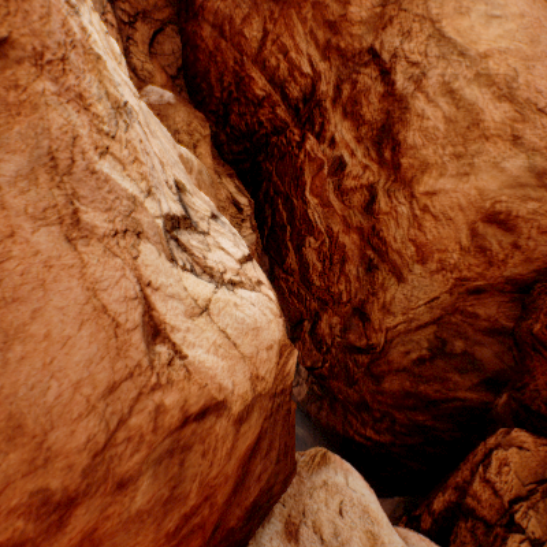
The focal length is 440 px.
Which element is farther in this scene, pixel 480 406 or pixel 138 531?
pixel 480 406

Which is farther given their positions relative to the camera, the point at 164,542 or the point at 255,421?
the point at 255,421

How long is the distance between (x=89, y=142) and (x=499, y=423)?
16460 mm

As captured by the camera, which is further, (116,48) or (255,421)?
(116,48)

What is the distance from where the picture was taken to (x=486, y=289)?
14.9 metres

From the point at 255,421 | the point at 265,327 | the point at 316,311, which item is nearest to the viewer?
the point at 255,421

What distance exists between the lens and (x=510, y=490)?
10926mm

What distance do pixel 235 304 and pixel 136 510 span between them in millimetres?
3129

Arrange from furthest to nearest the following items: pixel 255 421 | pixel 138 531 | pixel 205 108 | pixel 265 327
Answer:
pixel 205 108
pixel 265 327
pixel 255 421
pixel 138 531

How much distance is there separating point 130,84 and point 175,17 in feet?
49.4

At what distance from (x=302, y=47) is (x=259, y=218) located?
7578mm

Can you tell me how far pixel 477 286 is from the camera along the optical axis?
14.8 m

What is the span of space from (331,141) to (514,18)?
270 inches

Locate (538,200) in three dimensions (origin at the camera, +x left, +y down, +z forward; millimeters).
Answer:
(-8653, -2400, 13635)

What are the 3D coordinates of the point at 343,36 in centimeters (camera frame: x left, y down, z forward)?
(-250, -832, 1503)

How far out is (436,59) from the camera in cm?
1314

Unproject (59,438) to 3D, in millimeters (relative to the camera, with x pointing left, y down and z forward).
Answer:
(2076, 1607, 4480)

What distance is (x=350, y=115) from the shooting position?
15.3 meters

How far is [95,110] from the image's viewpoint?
223 inches

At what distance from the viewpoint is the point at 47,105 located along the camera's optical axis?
16.6ft

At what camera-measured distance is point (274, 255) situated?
19709 mm

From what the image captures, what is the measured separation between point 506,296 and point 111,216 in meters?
14.1

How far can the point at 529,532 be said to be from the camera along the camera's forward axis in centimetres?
973
